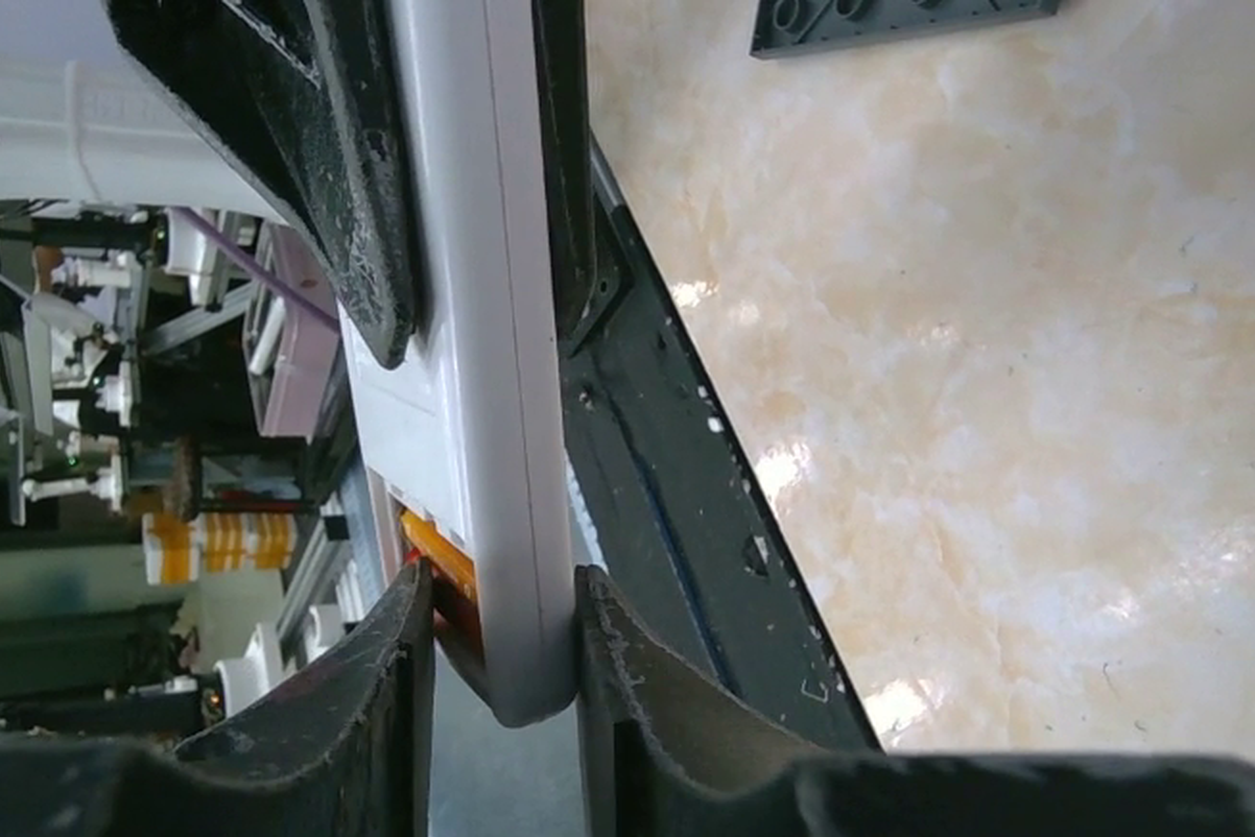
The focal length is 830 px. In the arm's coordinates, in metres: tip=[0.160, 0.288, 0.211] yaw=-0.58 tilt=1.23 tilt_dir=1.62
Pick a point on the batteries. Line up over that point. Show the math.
Batteries: pixel (432, 555)
Going straight down, the gripper lands at: (1081, 535)
Gap right in the image ≈ 0.006 m, after correcting for the viewing angle (in raw pixels, the point is left of the landing spot)
Gap up in the image ≈ 0.006 m, after correcting for the viewing angle (in raw pixels, the point is below the landing spot)
Image right, in the arm's axes = (cos(yaw), sin(yaw)) = (cos(-0.58), sin(-0.58)) = (0.836, -0.548)
Image up, in the arm's axes = (-sin(yaw), cos(yaw)) = (0.548, 0.836)
Move = gap right × image right + gap up × image up = 0.006 × (0.836, -0.548) + 0.006 × (0.548, 0.836) = (0.008, 0.002) m
Goal = tip + move = (0.160, 0.288) + (0.008, 0.002) = (0.168, 0.290) m
Length of the move = √(0.008² + 0.002²) = 0.008 m
Lined up before the move (within 0.02 m)? 0.008 < 0.02, so yes
